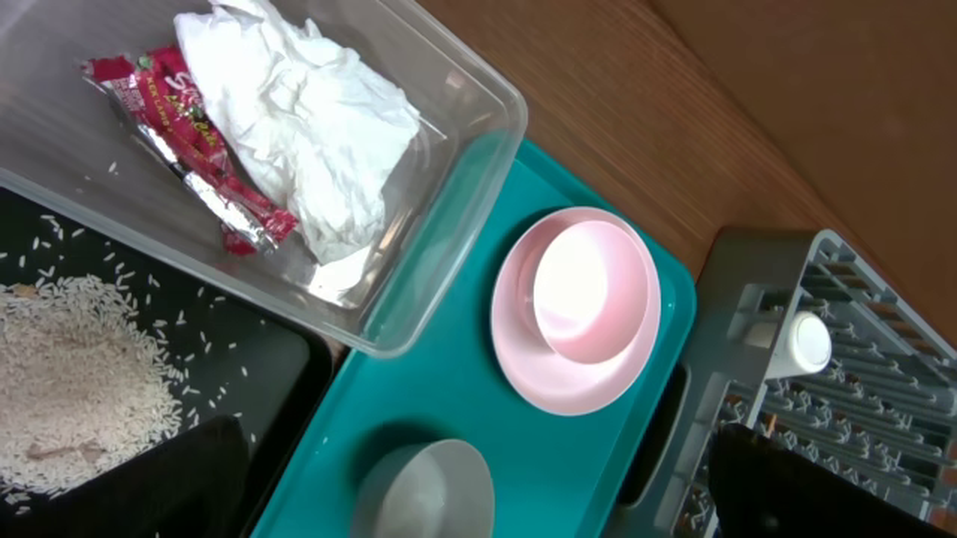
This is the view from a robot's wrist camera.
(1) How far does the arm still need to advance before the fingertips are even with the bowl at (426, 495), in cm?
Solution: 19.9 centimetres
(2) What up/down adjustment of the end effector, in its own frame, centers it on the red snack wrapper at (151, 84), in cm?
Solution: up: 4.7 centimetres
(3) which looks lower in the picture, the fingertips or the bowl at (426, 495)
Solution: the bowl at (426, 495)
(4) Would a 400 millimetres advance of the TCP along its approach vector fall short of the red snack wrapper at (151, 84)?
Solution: no
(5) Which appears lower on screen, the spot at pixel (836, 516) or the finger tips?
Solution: the spot at pixel (836, 516)
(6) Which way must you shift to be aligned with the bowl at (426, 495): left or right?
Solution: left
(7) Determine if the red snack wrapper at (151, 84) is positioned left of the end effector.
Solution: yes
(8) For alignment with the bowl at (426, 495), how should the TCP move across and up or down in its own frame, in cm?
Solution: left: 4.3 centimetres, down: 26.2 centimetres
